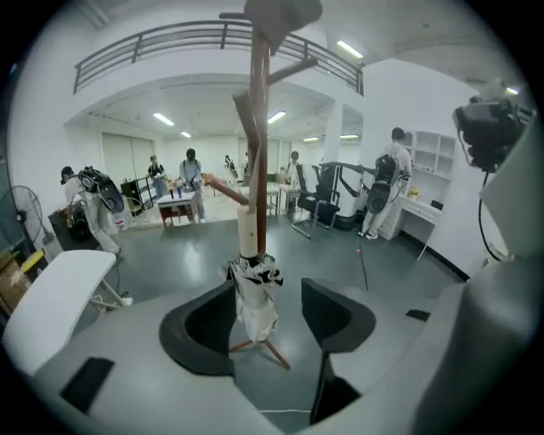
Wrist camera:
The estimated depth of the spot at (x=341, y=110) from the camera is 1.88 meters.
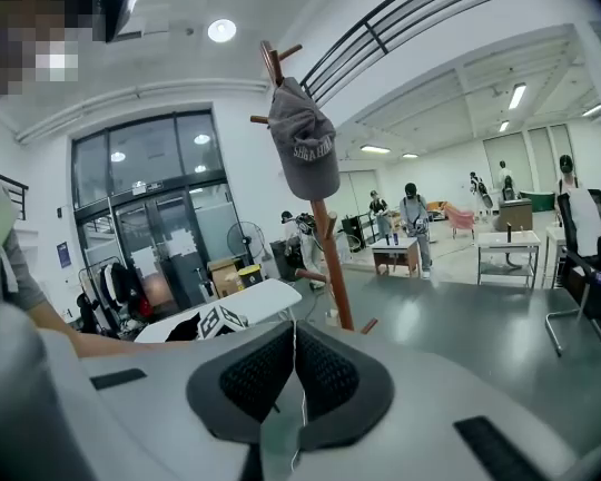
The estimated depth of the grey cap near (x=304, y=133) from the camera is 0.26 meters.
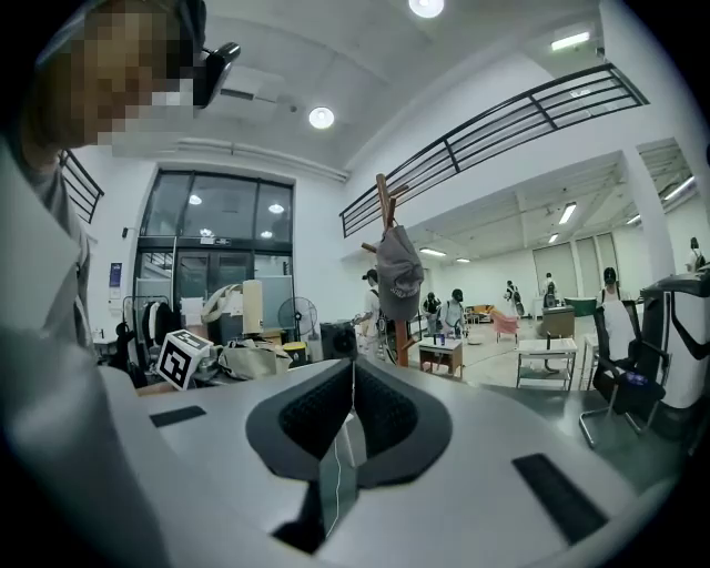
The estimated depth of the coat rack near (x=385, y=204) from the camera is 0.49 meters.
